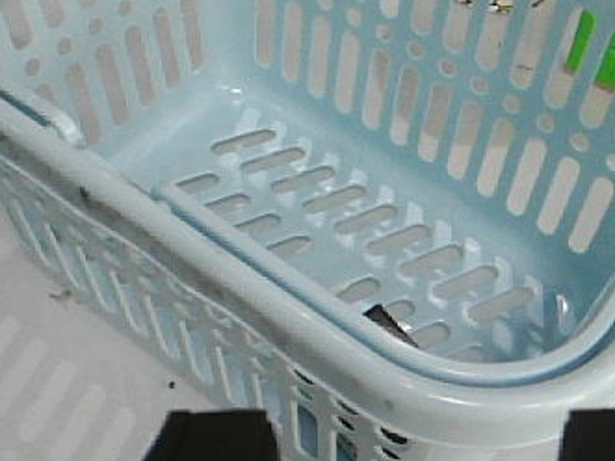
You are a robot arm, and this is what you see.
Between point column 331, row 456 and point column 398, row 105, the nearer to the camera turns out to be point column 331, row 456.
Point column 567, row 316 is at a depth of 459 millimeters.
As the crow flies, point column 398, row 105 to point column 567, row 316 is 142 millimeters.
Between point column 114, row 41 and point column 34, row 157, the object deeper in the scene is point column 114, row 41.
Measured in 3D, the distance from point column 614, row 25 to point column 331, row 456 is 211 millimeters.
From the viewpoint of this photo, point column 576, row 145 is 418 millimeters away.
